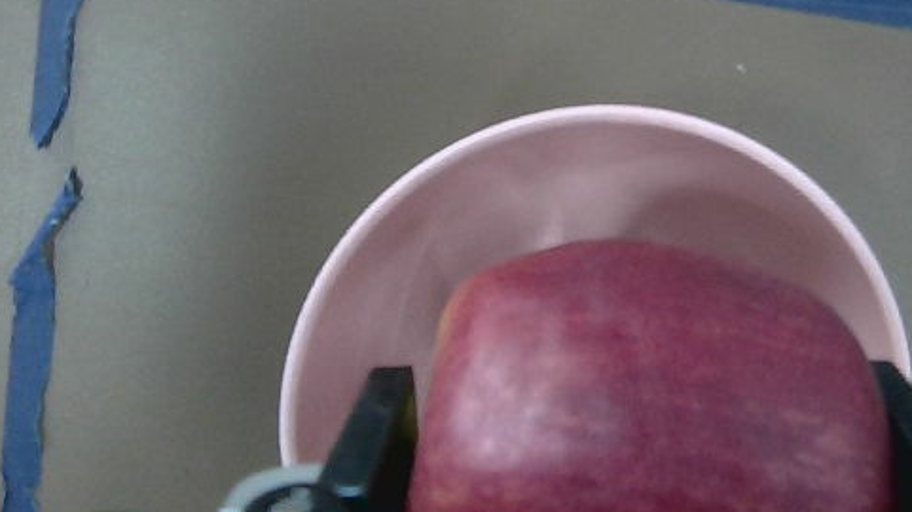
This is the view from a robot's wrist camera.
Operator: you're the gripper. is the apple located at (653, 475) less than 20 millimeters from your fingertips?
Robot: No.
